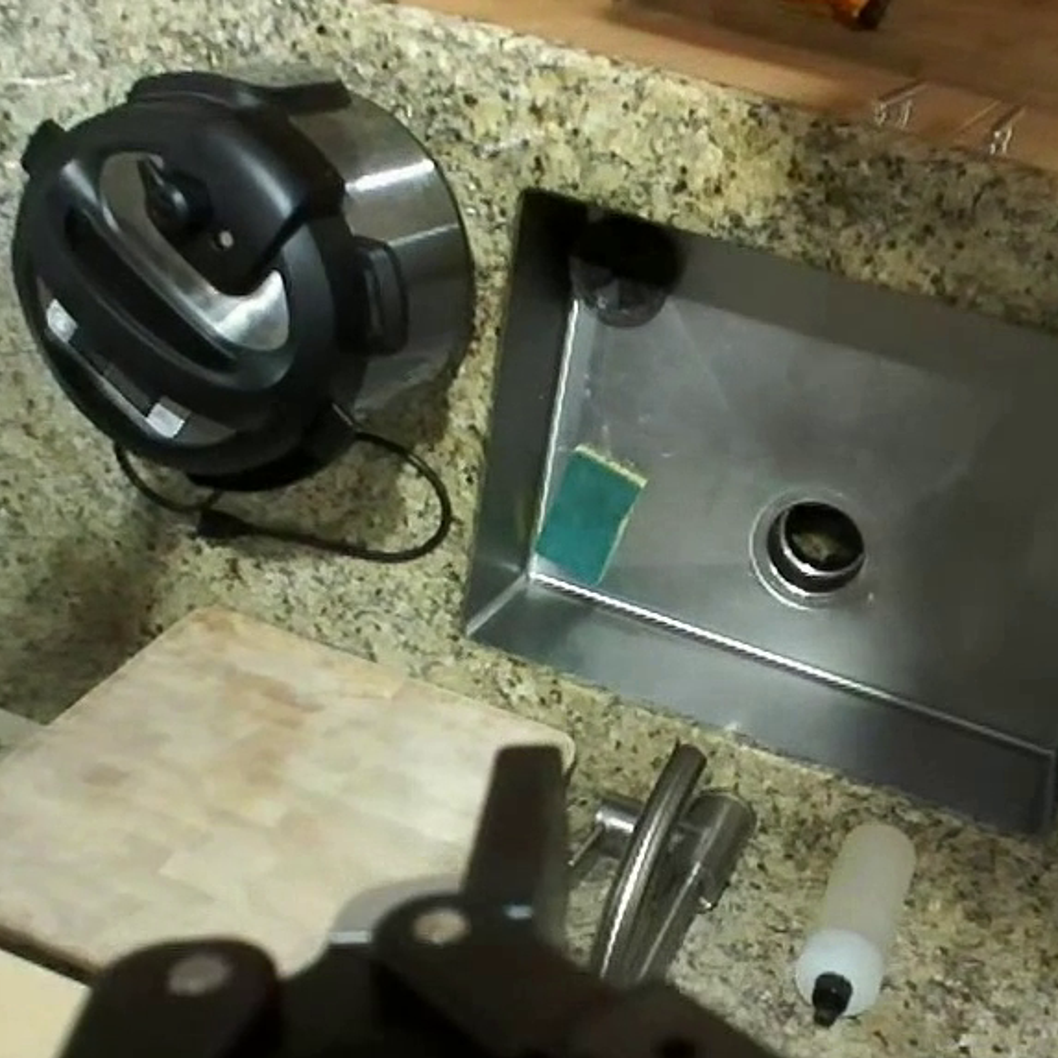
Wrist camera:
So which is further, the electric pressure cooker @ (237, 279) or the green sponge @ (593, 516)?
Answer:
green sponge
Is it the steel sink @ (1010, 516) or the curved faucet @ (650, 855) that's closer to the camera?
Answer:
curved faucet
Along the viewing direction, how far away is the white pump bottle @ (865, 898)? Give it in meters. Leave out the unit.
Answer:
1.031
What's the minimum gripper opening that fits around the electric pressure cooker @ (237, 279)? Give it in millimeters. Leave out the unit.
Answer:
287
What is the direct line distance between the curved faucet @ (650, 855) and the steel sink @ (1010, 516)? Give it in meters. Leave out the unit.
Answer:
0.486
